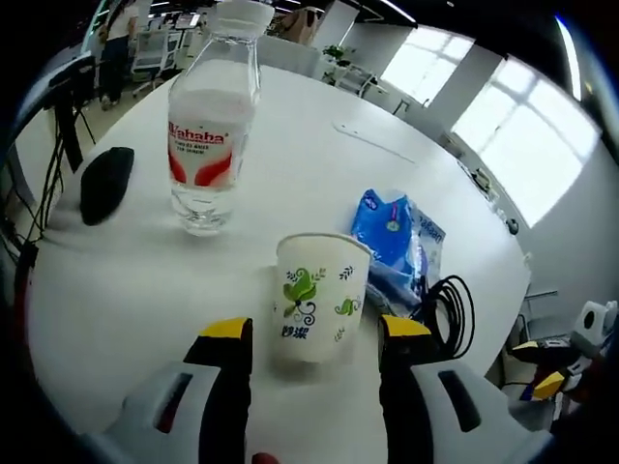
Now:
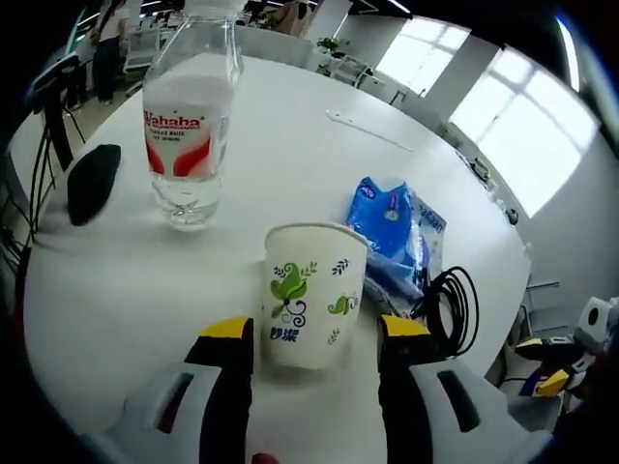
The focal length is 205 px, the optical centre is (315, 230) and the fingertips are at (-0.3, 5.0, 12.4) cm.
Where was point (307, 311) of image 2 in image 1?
[316, 311]
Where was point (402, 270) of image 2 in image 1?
[402, 277]
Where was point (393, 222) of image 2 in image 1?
[394, 233]
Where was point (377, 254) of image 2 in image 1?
[379, 262]
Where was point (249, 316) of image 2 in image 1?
[250, 317]
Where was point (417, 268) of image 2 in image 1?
[415, 276]
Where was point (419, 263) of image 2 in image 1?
[417, 271]
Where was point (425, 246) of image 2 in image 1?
[423, 255]
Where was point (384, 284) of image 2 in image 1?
[384, 290]
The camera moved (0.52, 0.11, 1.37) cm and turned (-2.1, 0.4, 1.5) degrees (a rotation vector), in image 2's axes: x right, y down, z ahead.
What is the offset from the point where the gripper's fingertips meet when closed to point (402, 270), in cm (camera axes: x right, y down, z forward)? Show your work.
In image 1: (402, 277)
Lens distortion: small
Corrected for the turn = (402, 277) rotated by (2.1, -0.4, -1.5) degrees = (401, 267)
Disparity in y = 267 - 270 = -3 px, too small to triangulate
Depth by eye ~ 15.8 cm
Right of the camera ~ 7.3 cm
Down from the camera ~ 3.3 cm
Offset = (right, down, depth) - fingertips = (7.3, 3.3, 15.8) - (-0.3, 5.0, 12.4) = (7.6, -1.7, 3.4) cm
Would closing now pinch that exact spot? no
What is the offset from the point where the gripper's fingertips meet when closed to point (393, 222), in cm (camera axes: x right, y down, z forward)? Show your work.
In image 1: (394, 233)
Lens distortion: small
Corrected for the turn = (394, 233) rotated by (2.1, -0.4, -1.5) degrees = (392, 223)
Disparity in x = 392 - 393 = -1 px, too small to triangulate
Depth by eye ~ 21.4 cm
Right of the camera ~ 8.6 cm
Down from the camera ~ -0.8 cm
Offset = (right, down, depth) - fingertips = (8.6, -0.8, 21.4) - (-0.3, 5.0, 12.4) = (8.9, -5.8, 9.0) cm
Would closing now pinch that exact spot? no
